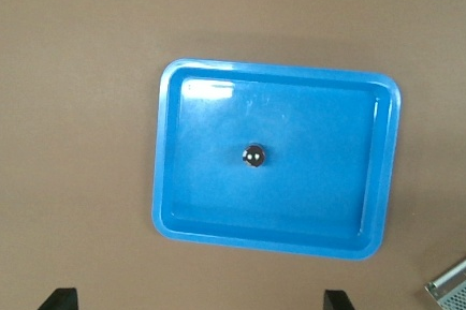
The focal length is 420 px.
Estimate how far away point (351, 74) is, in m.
0.565
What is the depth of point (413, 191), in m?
0.607
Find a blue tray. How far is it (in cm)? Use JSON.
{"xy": [201, 221], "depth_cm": 63.7}
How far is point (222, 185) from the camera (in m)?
0.629
